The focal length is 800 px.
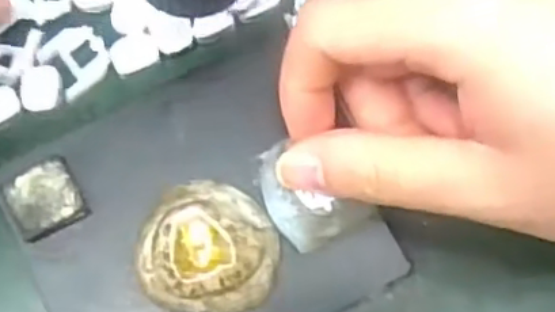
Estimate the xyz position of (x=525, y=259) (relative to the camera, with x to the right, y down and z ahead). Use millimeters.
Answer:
(83, 35, 266)

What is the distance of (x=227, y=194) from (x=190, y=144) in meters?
0.021

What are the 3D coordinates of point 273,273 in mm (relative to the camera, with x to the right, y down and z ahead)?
(-1, 36, 244)

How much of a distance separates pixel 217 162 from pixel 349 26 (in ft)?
0.223

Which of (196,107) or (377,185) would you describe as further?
(196,107)

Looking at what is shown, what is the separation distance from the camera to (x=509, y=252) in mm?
267

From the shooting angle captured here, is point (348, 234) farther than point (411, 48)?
Yes

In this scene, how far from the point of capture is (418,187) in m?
0.220

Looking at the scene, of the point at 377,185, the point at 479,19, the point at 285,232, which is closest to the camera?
the point at 479,19

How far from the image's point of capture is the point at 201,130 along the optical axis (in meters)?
0.256

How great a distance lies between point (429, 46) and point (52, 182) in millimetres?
119

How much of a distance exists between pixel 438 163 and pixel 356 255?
4.5 centimetres

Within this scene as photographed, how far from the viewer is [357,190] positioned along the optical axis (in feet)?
0.743

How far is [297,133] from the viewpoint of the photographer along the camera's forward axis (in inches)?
9.36

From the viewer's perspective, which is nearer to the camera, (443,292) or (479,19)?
(479,19)

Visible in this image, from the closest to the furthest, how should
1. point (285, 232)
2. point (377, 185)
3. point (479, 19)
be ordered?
point (479, 19)
point (377, 185)
point (285, 232)

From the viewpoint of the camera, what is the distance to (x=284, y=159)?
0.771 ft

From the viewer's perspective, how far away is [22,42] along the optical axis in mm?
279

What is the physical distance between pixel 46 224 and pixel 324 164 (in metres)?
0.085

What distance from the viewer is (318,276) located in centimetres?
24.5

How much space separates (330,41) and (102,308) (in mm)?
107

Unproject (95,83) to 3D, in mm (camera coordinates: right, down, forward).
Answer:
(-64, -25, 281)

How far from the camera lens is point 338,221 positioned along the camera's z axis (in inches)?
9.65
